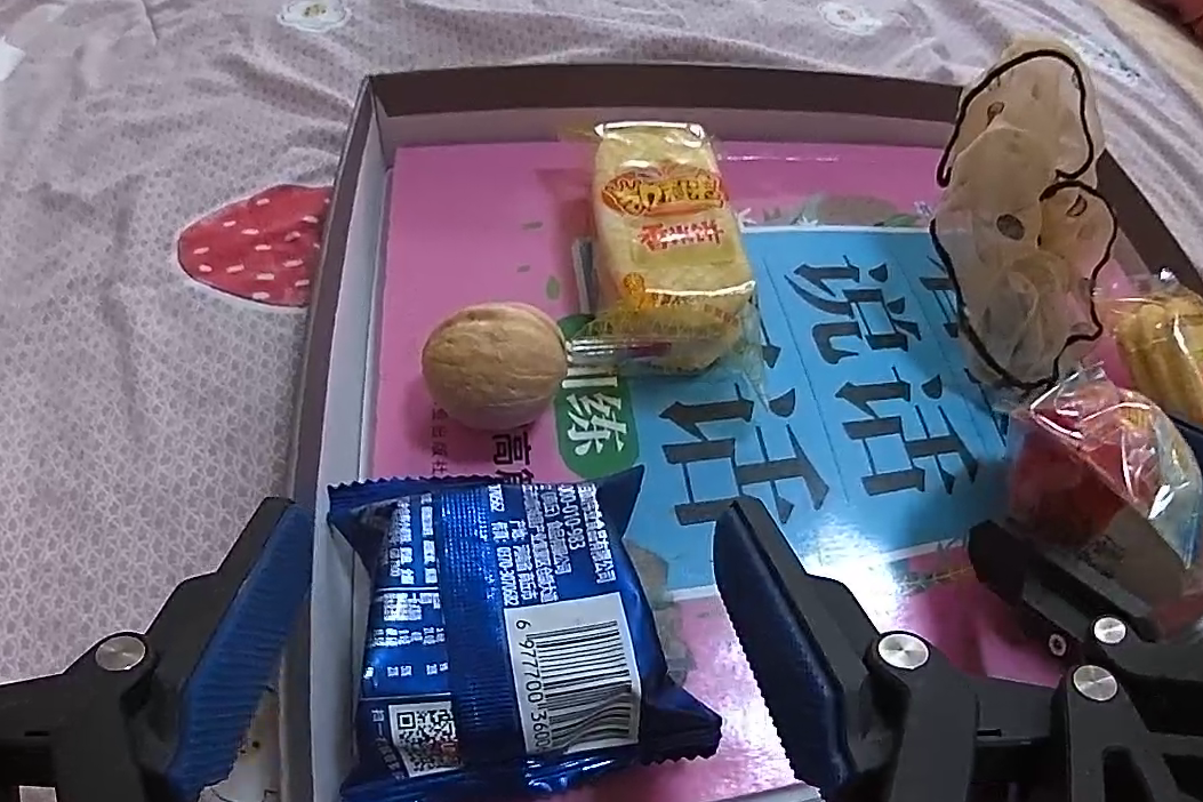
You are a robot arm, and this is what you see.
Would nudging the camera leftward bring the pink-and-blue tray at pixel (347, 250) closer to the middle of the view? yes
If the pink-and-blue tray at pixel (347, 250) were dragged vertically to the bottom of the photo, would the bottom-left quarter contain it? yes
